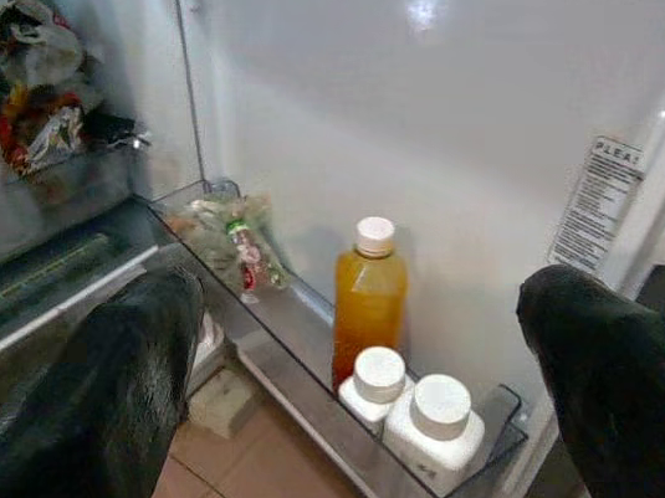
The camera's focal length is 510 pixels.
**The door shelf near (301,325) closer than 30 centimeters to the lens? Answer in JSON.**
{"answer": false}

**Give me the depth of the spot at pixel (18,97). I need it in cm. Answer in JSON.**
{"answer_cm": 63.7}

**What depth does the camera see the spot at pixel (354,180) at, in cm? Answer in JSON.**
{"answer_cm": 45.7}

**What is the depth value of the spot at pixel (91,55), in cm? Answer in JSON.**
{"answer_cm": 69.0}

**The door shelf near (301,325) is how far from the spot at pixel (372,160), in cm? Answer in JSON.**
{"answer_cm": 20.5}

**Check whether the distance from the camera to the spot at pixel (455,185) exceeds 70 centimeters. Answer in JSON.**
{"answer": false}

